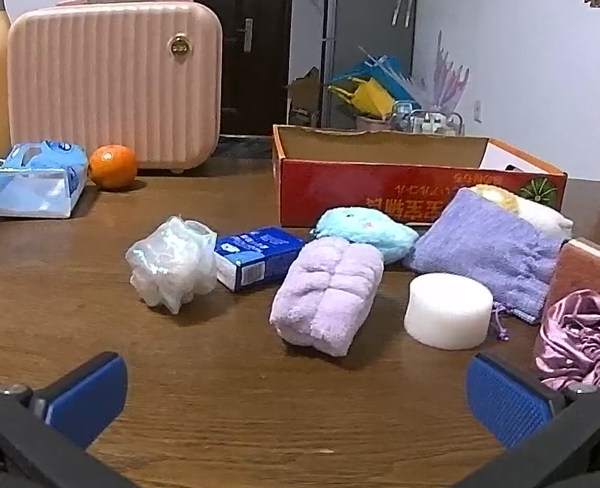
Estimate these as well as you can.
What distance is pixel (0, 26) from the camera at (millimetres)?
672 millimeters
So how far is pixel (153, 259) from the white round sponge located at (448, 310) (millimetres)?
200 millimeters
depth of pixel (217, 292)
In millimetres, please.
411 millimeters
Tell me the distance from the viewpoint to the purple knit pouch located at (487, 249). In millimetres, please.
414 millimeters
